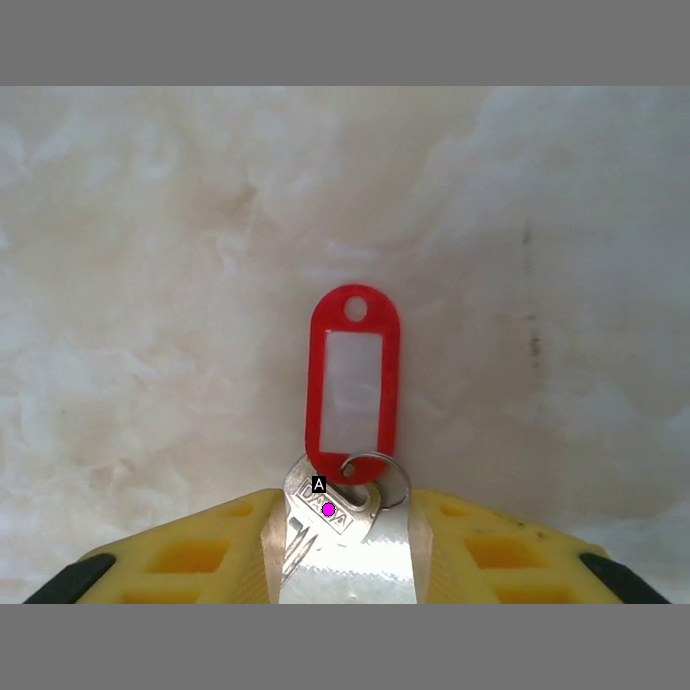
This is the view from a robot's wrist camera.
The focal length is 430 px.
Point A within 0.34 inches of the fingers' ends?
No
